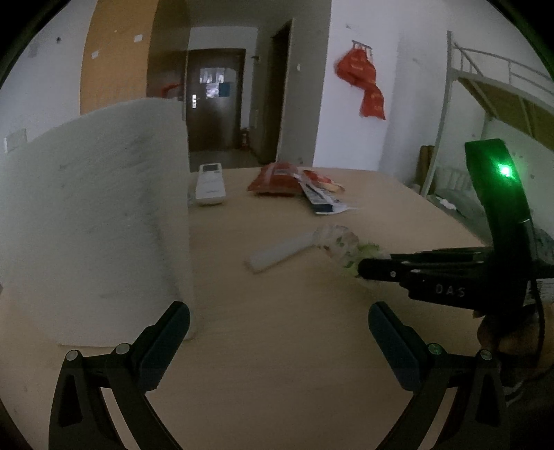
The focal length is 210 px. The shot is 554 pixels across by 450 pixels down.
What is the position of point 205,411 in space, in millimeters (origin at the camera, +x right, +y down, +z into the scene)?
(-47, 111, 100)

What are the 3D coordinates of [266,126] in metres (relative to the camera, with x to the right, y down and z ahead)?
(-0.158, -1.551, 2.596)

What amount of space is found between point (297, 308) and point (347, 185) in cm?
35.6

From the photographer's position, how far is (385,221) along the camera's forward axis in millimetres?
328

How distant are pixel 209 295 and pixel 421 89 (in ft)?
8.07

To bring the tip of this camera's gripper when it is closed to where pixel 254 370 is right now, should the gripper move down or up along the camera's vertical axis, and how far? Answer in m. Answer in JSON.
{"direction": "down", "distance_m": 0.057}

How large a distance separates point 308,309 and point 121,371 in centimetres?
15.5

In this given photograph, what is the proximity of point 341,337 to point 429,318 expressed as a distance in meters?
0.11

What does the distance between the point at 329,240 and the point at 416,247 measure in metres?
0.18

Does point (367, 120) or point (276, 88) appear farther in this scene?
point (276, 88)

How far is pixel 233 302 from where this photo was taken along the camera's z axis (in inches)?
7.07

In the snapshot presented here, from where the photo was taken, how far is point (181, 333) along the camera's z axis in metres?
0.09

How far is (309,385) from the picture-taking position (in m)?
0.12

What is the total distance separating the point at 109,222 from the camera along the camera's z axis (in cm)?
6.9

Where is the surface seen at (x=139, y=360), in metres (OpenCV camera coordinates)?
(-0.051, 0.044, 0.057)

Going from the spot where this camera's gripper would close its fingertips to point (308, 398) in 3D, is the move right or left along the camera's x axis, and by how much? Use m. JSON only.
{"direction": "right", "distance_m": 0.021}

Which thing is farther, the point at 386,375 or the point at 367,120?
the point at 367,120

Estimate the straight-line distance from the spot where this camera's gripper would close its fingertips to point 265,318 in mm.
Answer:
50

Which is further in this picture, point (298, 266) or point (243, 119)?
point (243, 119)

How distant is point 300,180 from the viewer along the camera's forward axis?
1.239 ft

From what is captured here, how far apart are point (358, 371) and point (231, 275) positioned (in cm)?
14.5

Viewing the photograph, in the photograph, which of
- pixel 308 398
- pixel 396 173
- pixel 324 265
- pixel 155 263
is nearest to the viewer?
pixel 155 263

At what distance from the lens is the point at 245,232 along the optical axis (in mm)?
267

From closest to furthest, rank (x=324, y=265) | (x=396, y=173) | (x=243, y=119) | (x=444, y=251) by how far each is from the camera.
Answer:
(x=444, y=251)
(x=324, y=265)
(x=396, y=173)
(x=243, y=119)

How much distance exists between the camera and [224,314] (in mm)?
169

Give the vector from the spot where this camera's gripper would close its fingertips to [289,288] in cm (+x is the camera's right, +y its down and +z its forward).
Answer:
(1.1, 1.1, 6.8)

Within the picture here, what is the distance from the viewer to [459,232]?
33.9 cm
